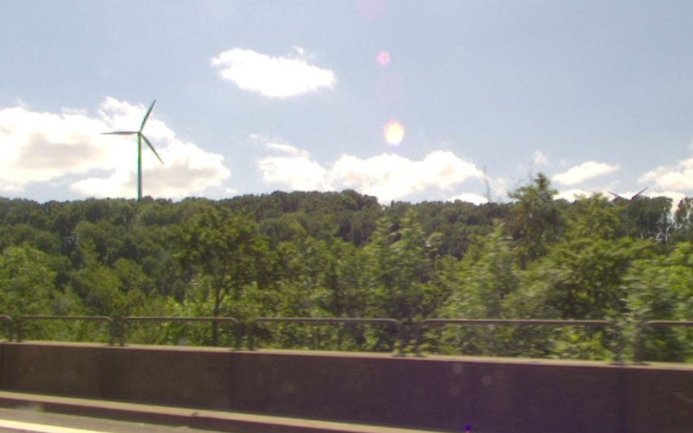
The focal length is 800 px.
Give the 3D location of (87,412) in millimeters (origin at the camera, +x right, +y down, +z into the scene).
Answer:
(-3354, 2468, 10712)

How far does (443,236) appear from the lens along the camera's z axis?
17.4 m

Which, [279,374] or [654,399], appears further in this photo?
[279,374]

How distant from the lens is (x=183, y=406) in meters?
10.4

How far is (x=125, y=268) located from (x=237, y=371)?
21.5m

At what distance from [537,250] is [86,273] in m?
17.0

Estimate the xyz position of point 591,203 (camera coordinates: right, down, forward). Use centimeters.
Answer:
(610, -33, 1947)

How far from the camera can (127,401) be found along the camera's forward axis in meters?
11.0

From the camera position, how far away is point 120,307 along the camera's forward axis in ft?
96.3

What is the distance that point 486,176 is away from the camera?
2065 centimetres

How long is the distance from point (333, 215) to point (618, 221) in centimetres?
727

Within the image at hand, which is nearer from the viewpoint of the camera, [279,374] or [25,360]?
[279,374]

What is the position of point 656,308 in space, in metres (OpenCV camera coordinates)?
(5.01, 1.41, 12.43)

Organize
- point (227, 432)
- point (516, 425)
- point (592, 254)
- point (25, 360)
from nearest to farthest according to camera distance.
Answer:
1. point (516, 425)
2. point (227, 432)
3. point (25, 360)
4. point (592, 254)

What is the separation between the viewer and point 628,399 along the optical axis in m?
7.06

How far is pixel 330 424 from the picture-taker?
28.2 ft

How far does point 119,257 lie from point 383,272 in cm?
1601

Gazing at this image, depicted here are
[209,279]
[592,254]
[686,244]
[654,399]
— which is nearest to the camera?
[654,399]

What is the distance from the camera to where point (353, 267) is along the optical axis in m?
17.2

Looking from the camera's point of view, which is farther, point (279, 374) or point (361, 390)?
point (279, 374)

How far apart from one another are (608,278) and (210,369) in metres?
11.6

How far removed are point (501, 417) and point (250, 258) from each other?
47.4 feet

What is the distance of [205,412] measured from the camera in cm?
972
